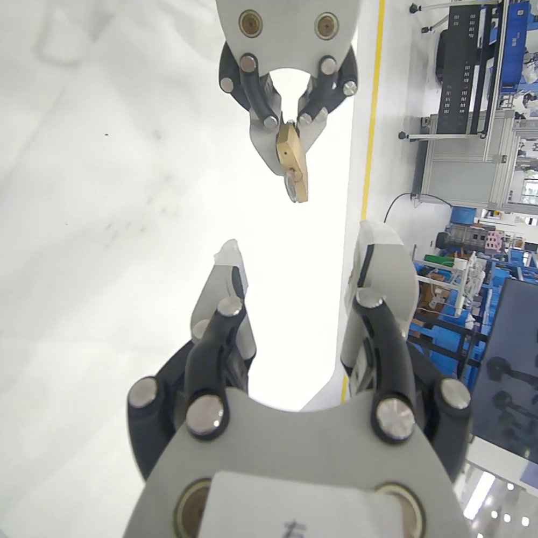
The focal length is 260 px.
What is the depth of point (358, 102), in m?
1.834
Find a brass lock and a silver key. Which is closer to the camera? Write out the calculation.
Brass lock: pixel (290, 149), depth ≈ 16.6 cm
Silver key: pixel (294, 189), depth ≈ 19.0 cm
Comparison: 16.6 < 19.0
Answer: brass lock
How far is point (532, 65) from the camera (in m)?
2.230
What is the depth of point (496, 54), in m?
1.822
